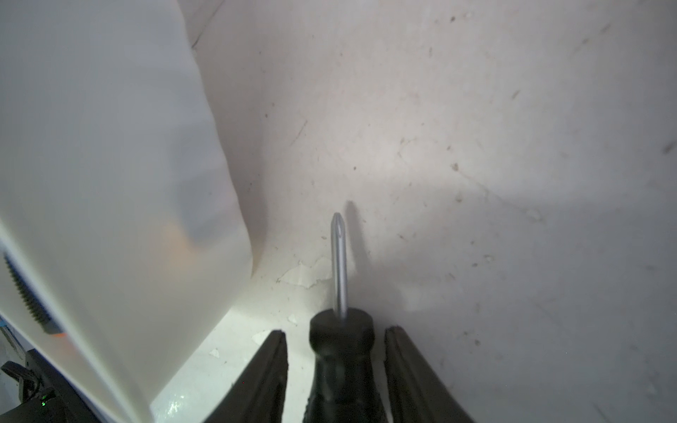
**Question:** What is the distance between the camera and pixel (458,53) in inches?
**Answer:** 3.2

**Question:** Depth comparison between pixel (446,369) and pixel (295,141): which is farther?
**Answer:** pixel (295,141)

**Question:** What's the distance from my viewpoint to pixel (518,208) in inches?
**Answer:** 3.0

